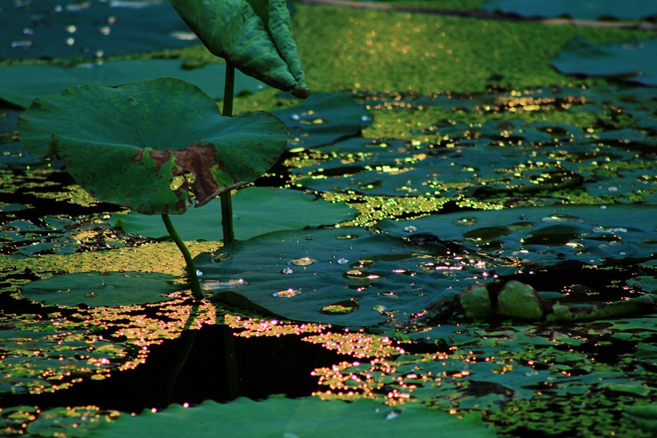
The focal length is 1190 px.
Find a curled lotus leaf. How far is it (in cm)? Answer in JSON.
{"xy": [152, 142], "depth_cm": 172.8}
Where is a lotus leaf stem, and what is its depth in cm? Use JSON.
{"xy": [227, 194], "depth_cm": 189.1}
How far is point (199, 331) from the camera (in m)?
1.668
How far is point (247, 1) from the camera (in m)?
1.873
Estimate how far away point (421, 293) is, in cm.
174.1
